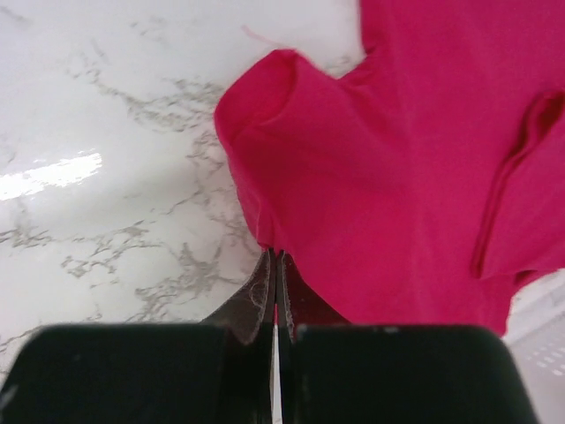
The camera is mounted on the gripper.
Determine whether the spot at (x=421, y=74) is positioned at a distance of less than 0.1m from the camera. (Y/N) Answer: N.
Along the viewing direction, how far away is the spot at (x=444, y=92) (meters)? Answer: About 0.213m.
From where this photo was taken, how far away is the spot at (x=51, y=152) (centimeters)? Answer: About 14.7cm.
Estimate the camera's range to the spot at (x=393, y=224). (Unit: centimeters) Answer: About 22.9cm.
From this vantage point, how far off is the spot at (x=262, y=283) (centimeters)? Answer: About 10.6cm.
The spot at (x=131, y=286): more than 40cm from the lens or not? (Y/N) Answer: N.
